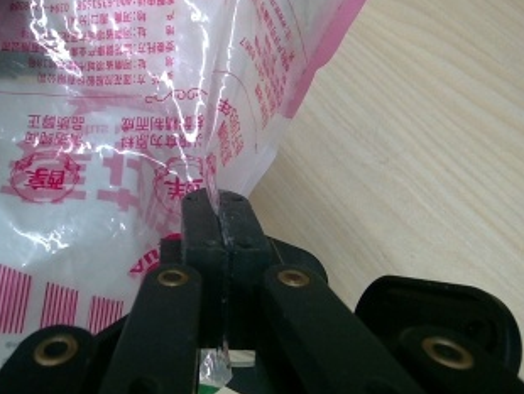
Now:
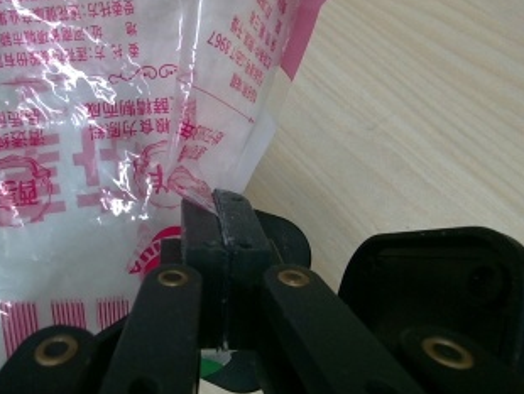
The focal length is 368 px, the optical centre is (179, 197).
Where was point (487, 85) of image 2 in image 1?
[493, 129]
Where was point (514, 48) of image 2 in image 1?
[520, 96]
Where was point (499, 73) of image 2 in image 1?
[504, 119]
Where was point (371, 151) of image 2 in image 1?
[382, 183]
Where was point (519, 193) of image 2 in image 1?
[516, 231]
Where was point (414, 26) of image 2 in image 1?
[429, 68]
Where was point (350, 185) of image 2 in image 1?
[361, 213]
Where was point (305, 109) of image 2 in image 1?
[323, 139]
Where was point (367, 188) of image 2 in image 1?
[377, 218]
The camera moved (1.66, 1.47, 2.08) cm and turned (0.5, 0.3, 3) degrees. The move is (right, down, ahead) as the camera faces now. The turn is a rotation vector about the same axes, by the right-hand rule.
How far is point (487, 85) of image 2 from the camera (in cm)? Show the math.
Match in image 1: (493, 129)
Lens distortion: small
Without the rotation = (493, 129) rotated by (-0.5, -0.3, -3) degrees = (485, 116)
Parallax in y = 116 - 85 = 31 px
Pixels from centre = 116 - 197 = -81 px
Depth = (focal length · move down - pixels from centre · move ahead) / parallax = (368 · 1.47 - (-81) · 2.08) / 31 = (540.96 - (-168.48)) / 31 = 709.44 / 31 = 22.9 cm
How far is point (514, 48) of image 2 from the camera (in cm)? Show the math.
Match in image 1: (520, 96)
Lens distortion: small
Without the rotation = (520, 96) rotated by (-0.5, -0.3, -3) degrees = (510, 82)
Parallax in y = 82 - 48 = 34 px
Pixels from centre = 82 - 197 = -115 px
Depth = (focal length · move down - pixels from centre · move ahead) / parallax = (368 · 1.47 - (-115) · 2.08) / 34 = (540.96 - (-239.2)) / 34 = 780.16 / 34 = 22.9 cm
